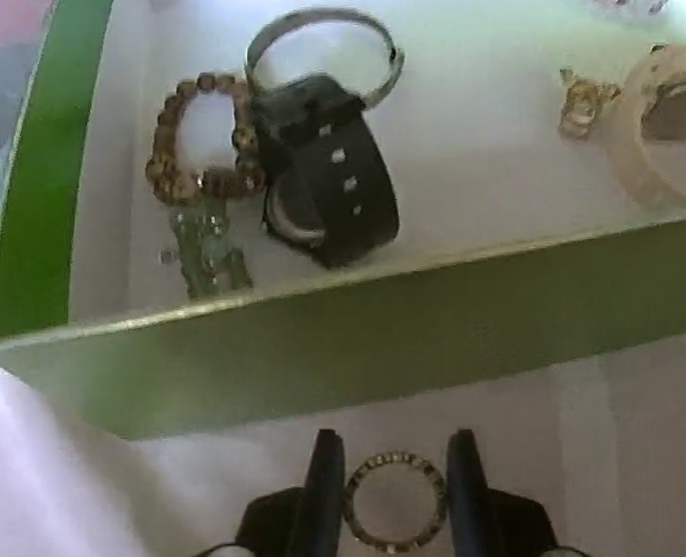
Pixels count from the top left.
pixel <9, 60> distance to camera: 26.5 cm
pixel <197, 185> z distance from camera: 19.2 cm
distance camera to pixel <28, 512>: 16.1 cm
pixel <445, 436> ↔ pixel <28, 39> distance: 27.5 cm
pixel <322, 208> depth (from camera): 13.6 cm
